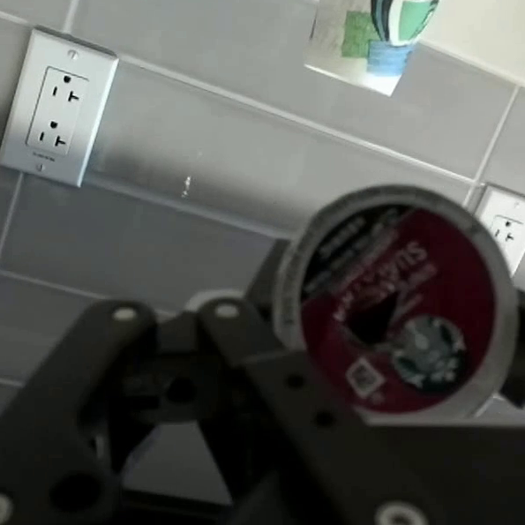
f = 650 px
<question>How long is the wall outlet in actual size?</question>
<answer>Around 4.5 inches</answer>
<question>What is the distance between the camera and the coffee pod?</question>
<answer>Around 5.4 inches</answer>
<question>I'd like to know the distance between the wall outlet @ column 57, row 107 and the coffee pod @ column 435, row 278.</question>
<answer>Around 17.5 inches</answer>
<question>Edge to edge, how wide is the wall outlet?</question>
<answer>Around 2.7 inches</answer>
